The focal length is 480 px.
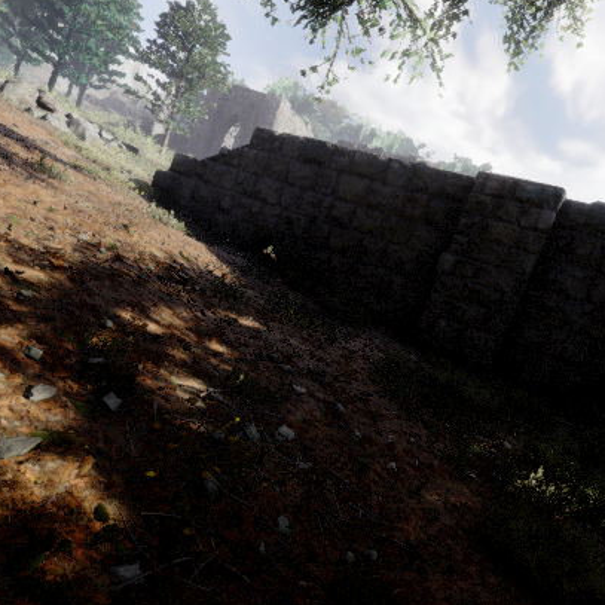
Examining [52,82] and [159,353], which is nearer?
[159,353]

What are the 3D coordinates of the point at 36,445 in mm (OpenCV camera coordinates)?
(-968, 527, 1753)

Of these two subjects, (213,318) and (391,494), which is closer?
(391,494)

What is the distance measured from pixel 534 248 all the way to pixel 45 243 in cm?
628

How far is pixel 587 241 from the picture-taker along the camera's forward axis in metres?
6.97

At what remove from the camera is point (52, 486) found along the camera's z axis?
1.61m

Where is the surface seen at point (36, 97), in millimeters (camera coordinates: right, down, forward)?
(-7072, -5417, 13542)

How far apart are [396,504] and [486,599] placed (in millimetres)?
677

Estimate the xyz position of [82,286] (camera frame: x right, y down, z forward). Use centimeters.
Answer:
(-152, -10, 340)

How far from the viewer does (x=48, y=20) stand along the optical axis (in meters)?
27.7

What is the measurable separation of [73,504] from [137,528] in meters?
0.23

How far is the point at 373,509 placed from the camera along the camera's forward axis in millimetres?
2525

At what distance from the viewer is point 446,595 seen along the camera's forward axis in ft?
6.67

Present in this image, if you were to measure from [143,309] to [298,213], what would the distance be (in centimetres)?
608

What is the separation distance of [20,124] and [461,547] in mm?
10107

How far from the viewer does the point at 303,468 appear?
2555 mm

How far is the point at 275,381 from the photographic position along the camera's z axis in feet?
12.2

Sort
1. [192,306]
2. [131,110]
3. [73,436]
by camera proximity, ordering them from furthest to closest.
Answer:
[131,110], [192,306], [73,436]

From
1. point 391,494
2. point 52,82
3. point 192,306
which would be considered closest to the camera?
point 391,494

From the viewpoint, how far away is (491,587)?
85.9 inches

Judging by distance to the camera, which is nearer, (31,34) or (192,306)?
(192,306)

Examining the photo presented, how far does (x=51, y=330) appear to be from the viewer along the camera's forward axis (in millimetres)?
2671

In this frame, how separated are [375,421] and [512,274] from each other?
4.49 m
